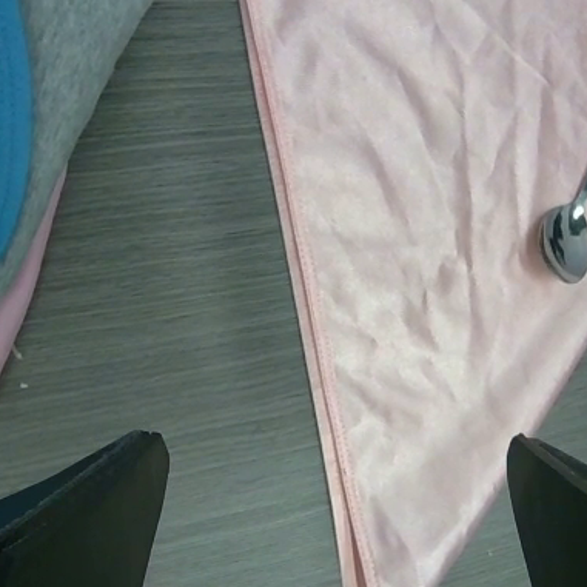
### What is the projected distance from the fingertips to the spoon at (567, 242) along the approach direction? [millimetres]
198 millimetres.

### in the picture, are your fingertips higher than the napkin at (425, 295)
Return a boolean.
False.

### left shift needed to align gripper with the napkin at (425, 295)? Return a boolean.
False

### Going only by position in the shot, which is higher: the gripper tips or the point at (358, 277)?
The point at (358, 277).

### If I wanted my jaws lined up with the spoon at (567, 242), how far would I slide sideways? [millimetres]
Right 131 millimetres.

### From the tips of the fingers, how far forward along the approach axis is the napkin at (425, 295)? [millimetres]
164 millimetres.

